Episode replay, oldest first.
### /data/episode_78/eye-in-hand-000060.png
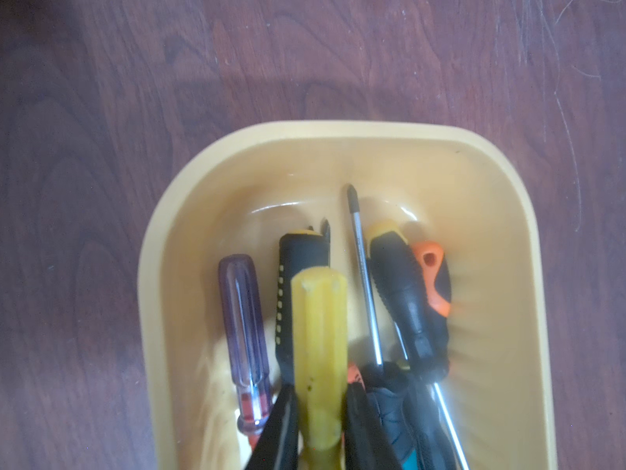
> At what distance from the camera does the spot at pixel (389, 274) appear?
146mm
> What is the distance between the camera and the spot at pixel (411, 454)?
140mm
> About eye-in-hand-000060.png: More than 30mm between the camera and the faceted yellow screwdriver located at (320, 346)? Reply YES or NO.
YES
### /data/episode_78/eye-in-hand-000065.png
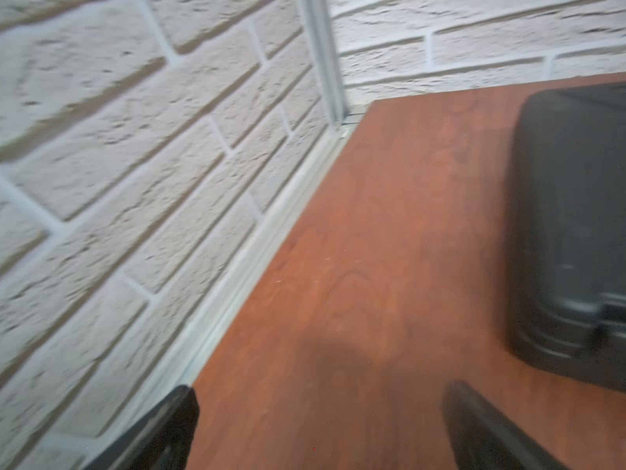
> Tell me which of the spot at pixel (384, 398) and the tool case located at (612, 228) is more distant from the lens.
The spot at pixel (384, 398)
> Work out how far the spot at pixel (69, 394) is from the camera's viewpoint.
213mm
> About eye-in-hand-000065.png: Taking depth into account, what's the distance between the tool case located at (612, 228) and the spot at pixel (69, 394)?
363mm
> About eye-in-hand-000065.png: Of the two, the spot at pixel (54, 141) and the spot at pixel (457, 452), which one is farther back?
The spot at pixel (54, 141)
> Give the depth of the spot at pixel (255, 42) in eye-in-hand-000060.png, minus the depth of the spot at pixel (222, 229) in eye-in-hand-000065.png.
-158mm
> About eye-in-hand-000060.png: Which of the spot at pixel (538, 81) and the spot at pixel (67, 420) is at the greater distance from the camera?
The spot at pixel (538, 81)
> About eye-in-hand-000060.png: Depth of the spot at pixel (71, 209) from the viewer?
131mm
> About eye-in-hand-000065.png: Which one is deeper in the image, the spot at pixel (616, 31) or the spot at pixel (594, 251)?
The spot at pixel (616, 31)
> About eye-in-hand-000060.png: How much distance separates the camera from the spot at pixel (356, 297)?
161mm
